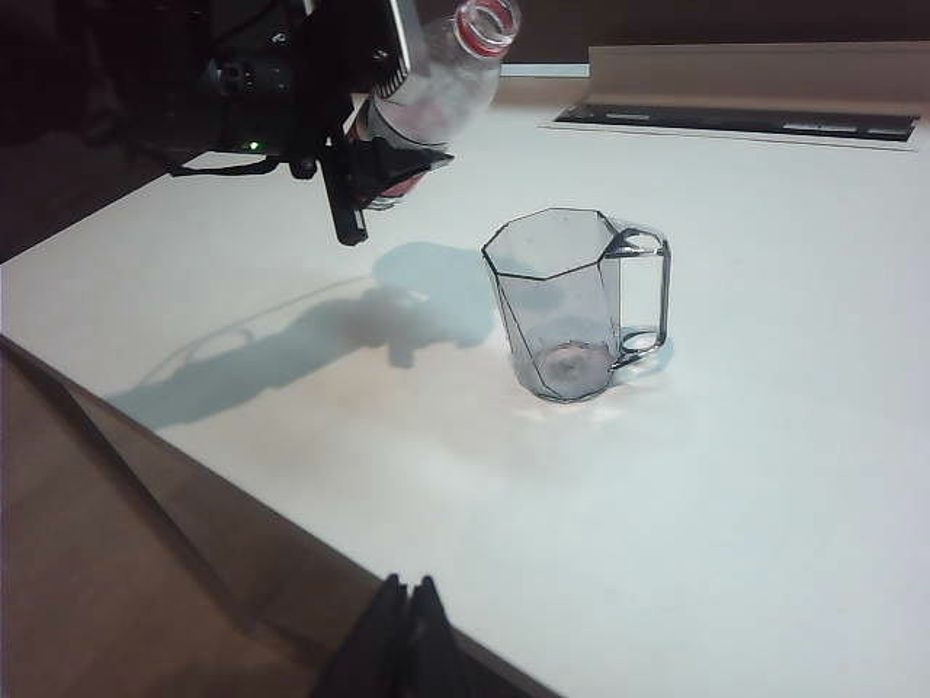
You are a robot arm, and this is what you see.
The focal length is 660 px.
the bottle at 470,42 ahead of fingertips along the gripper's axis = 33.0 cm
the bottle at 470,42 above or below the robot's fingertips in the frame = Above
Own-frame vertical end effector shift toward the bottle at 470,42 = Up
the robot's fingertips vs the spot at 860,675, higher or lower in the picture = Higher
